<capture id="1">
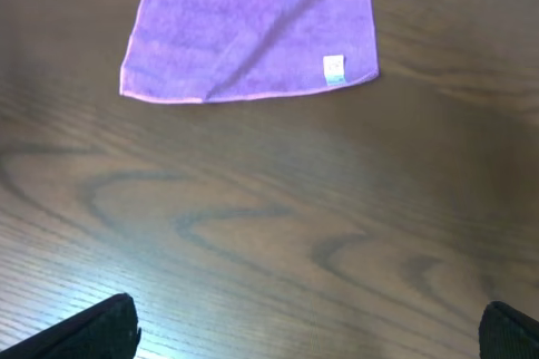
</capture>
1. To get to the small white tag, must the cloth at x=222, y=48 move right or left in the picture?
right
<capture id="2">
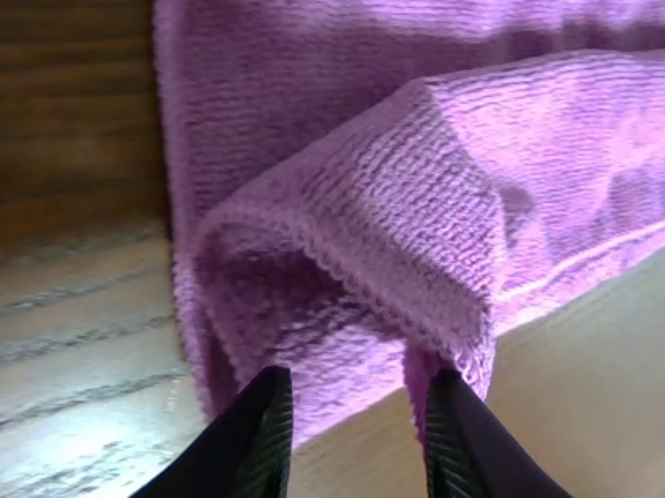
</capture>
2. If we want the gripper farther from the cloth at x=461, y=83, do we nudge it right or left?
left
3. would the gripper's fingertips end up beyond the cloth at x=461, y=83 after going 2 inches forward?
no
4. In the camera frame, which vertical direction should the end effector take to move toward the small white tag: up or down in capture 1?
up
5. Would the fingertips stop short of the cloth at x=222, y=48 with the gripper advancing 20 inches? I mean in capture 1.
no
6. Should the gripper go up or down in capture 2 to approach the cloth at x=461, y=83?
up
